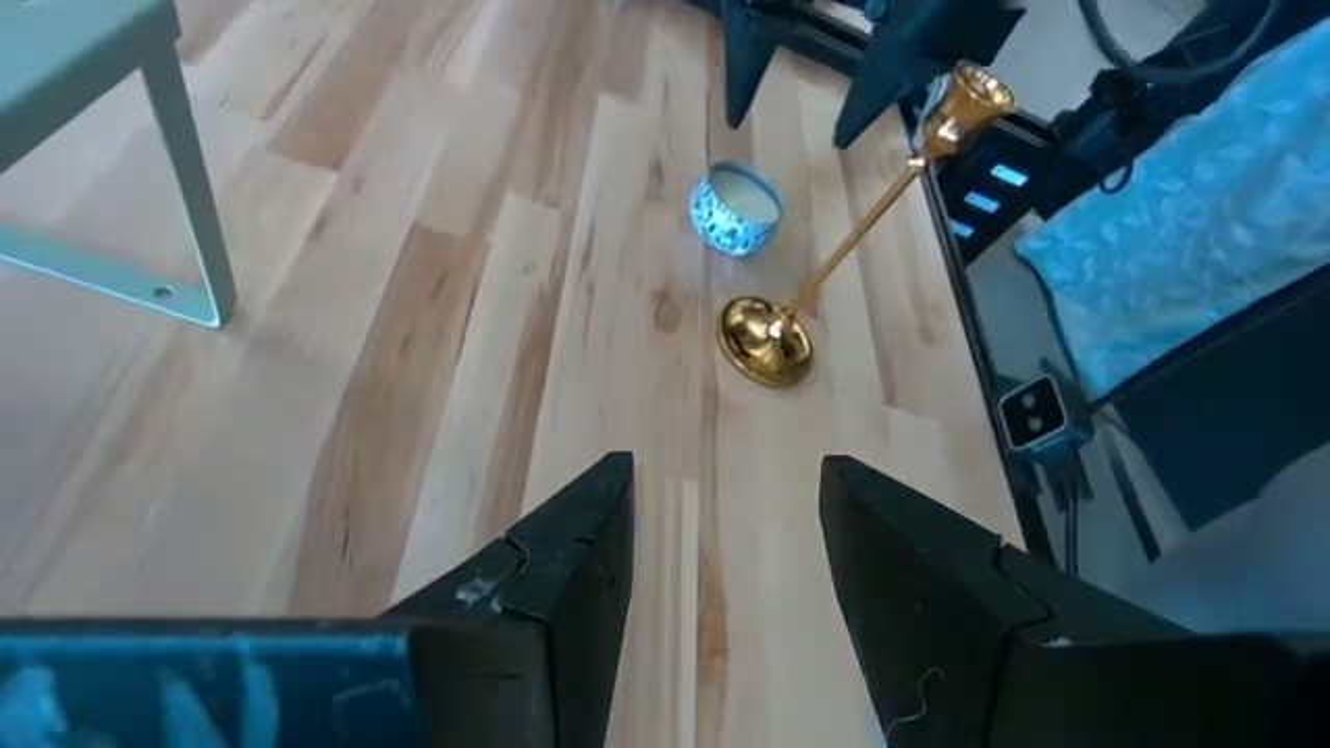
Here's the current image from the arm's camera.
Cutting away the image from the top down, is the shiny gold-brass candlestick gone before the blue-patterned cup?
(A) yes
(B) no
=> B
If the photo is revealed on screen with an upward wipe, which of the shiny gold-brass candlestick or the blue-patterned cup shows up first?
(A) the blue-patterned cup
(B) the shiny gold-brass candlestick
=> B
